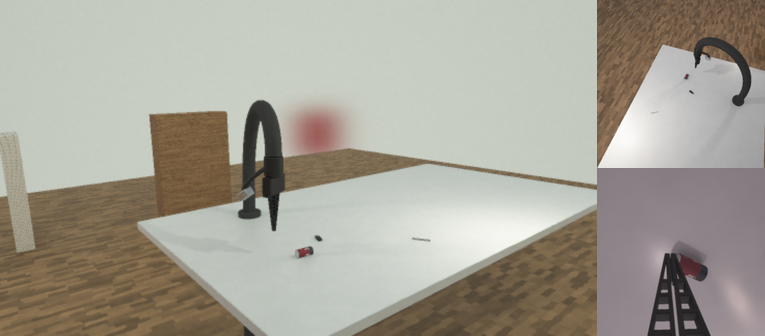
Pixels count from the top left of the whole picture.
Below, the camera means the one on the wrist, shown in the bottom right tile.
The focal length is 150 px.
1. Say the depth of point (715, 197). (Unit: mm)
approx. 178 millimeters
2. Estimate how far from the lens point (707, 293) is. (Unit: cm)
approx. 29.7 centimeters
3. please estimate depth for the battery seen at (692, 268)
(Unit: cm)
approx. 21.6 centimeters
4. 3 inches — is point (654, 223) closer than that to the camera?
no
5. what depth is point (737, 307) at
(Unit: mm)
approx. 338 millimeters
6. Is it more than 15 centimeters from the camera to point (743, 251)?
yes
